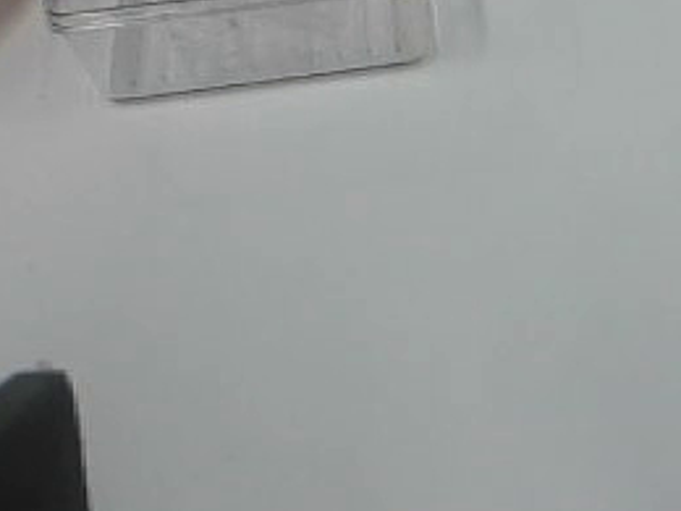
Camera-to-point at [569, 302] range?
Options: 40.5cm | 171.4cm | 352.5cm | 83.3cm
40.5cm
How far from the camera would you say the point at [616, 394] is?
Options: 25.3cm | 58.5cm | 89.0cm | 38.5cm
38.5cm
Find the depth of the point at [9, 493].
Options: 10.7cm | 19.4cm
10.7cm
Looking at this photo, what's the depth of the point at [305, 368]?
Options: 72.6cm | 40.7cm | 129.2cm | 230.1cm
40.7cm
